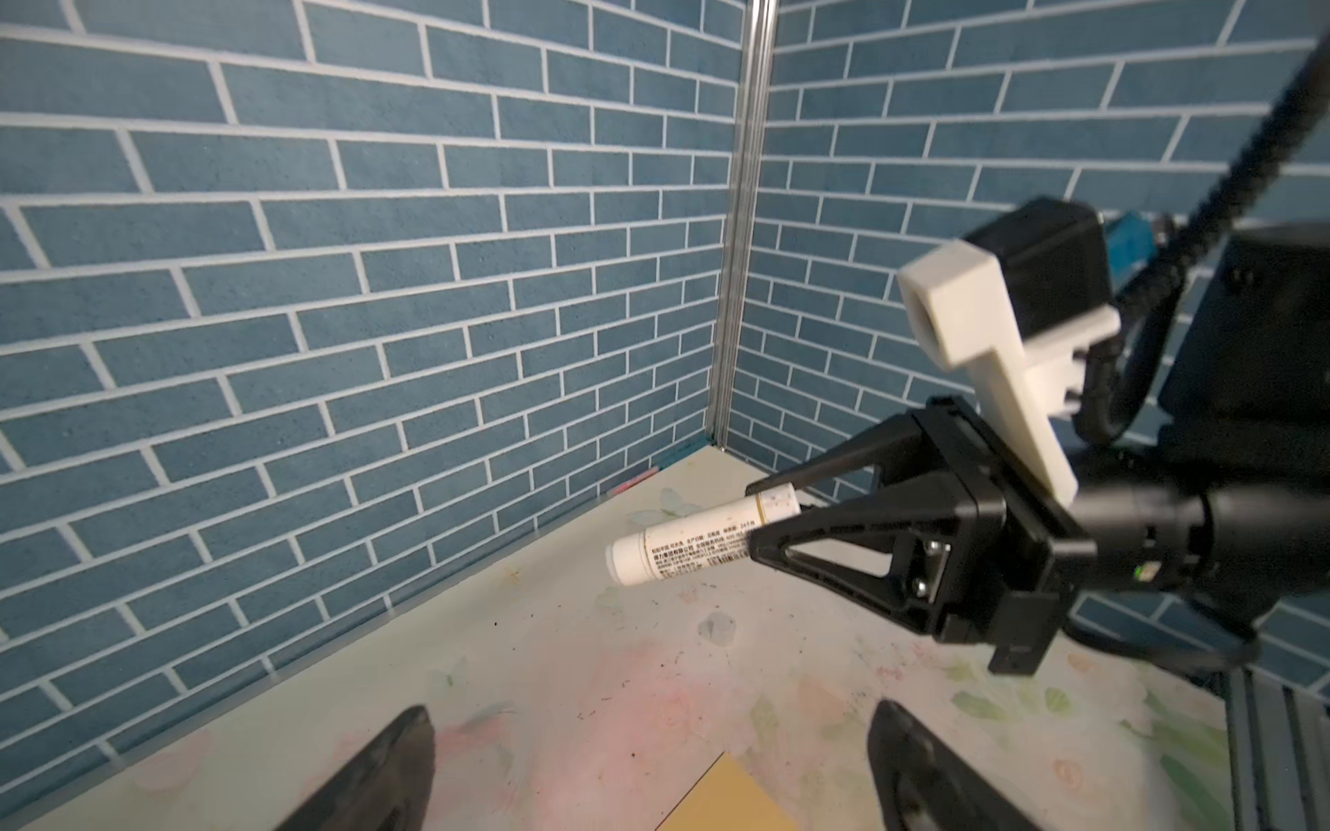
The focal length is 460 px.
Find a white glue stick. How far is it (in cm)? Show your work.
Pixel: (699, 541)
Opposite edges: (609, 569), (799, 509)
Size in the image = sqrt((799 - 609)^2 + (569 - 509)^2) = 199 px
Physical size ≈ 9.3 cm
Depth = focal length * physical size / size in the image = 460 * 9.3 / 199 = 21.5 cm
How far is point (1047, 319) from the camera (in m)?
0.14
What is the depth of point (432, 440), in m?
0.55
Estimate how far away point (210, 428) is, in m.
0.41
